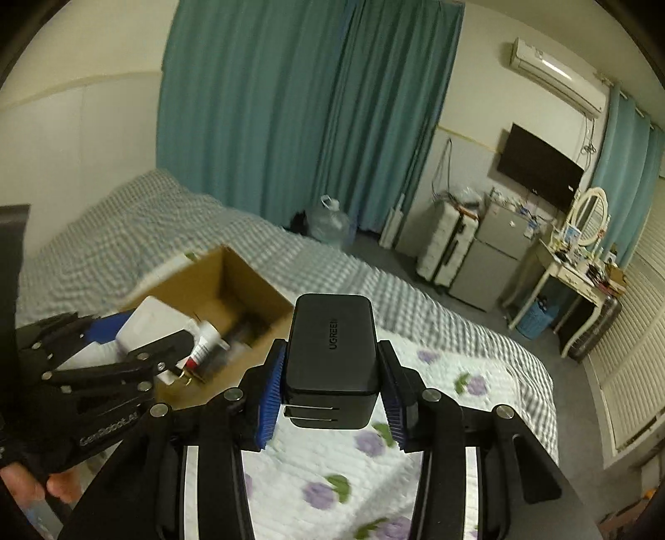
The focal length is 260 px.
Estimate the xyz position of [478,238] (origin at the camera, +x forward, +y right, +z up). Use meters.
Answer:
(1.532, 0.993, 0.279)

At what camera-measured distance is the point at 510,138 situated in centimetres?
133.5

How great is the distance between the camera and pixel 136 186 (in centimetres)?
70.6

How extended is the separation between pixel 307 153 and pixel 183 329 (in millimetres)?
2132

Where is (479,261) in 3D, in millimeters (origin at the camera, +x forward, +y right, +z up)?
(1600, 1042, 125)

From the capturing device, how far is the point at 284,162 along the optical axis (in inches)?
68.19

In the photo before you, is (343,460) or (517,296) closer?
(343,460)

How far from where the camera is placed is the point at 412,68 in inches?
57.90

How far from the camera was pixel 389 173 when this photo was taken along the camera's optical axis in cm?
205.4

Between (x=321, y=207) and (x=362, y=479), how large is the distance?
1.598 metres

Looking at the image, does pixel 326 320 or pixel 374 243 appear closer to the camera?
pixel 326 320

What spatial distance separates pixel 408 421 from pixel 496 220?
1.786 meters

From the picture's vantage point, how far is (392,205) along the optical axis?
2.150 meters

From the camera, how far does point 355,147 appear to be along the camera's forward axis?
2034mm

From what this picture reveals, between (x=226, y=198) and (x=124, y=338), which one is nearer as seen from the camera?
(x=124, y=338)

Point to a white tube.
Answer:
(204, 343)

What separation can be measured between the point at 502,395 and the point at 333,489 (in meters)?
0.334

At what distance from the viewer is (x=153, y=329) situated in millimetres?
133

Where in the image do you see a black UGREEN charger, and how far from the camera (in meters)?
[333,357], 0.093 meters

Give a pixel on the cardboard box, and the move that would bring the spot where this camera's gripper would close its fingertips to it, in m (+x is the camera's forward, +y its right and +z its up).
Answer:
(233, 270), offset (0.282, -0.169, 0.051)

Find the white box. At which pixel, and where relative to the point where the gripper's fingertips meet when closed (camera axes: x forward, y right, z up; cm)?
[154, 322], offset (0.8, -11.8, 0.8)
